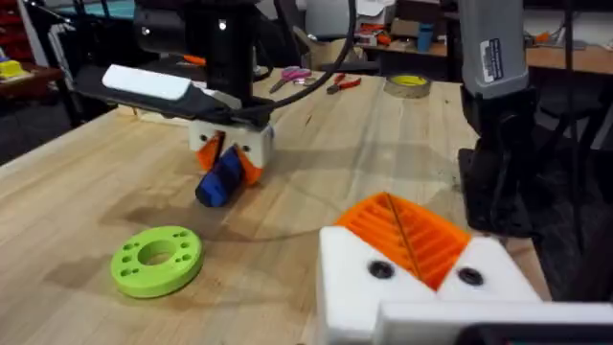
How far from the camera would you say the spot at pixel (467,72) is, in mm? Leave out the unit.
410
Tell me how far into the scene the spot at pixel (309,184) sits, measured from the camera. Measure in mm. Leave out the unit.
505
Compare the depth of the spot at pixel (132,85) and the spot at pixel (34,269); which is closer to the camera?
spot at pixel (132,85)
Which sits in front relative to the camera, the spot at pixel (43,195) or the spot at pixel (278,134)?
spot at pixel (43,195)
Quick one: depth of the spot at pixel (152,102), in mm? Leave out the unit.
312
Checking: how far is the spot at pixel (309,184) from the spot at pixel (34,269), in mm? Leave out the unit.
335
